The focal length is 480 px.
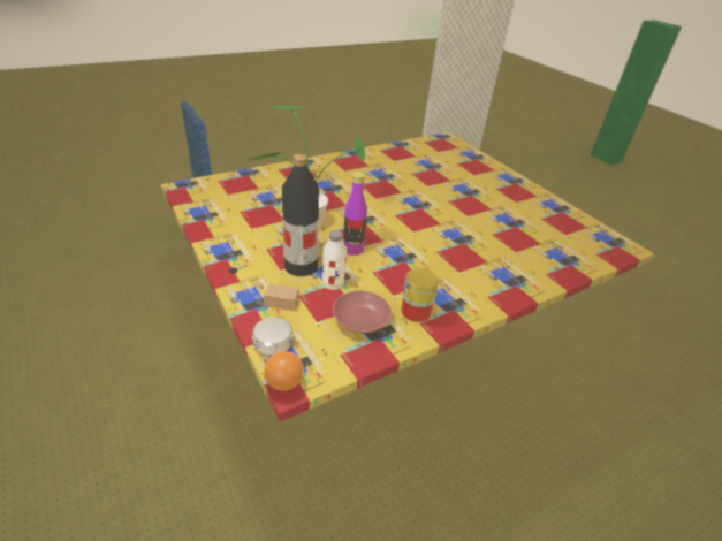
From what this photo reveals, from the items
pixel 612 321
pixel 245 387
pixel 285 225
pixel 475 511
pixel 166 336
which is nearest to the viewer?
pixel 285 225

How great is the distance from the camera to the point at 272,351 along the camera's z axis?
1001 mm

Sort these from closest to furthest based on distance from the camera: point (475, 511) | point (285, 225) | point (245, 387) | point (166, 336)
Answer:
1. point (285, 225)
2. point (475, 511)
3. point (245, 387)
4. point (166, 336)

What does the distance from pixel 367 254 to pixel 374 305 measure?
0.218 m

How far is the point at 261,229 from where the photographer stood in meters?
1.376

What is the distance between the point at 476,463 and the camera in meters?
1.535

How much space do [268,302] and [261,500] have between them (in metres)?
0.664

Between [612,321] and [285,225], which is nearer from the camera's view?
[285,225]

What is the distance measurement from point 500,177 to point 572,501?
109.1cm

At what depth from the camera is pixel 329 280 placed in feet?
3.855

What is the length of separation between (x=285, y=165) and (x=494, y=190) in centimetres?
74.7

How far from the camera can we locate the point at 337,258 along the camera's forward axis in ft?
3.716

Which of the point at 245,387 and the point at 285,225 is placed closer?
the point at 285,225

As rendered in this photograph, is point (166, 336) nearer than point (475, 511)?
No

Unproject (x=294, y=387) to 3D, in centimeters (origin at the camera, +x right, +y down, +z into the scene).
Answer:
(-13.1, 22.8, 92.9)

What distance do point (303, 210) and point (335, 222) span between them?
0.338 metres

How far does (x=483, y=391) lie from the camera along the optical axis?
5.777 feet

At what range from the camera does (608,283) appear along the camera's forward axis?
2329mm

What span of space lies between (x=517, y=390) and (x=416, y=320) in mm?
869

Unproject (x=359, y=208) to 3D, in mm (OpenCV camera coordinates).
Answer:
(-3, -158, 1221)

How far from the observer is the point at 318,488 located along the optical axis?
1.433 meters

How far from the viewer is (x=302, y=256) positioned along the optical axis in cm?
118.0

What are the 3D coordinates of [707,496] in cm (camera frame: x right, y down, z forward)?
(108.7, 71.0, 150.4)
